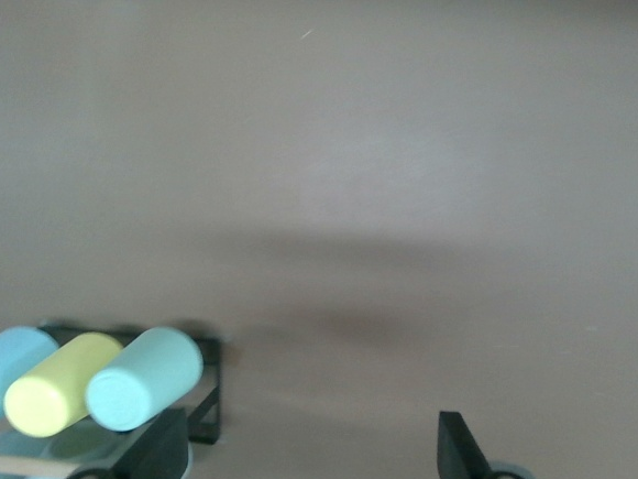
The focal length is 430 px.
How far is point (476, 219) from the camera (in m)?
0.47
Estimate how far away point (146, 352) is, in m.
0.38
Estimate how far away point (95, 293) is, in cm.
51.0
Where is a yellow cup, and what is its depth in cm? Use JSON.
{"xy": [43, 402], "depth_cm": 35.5}
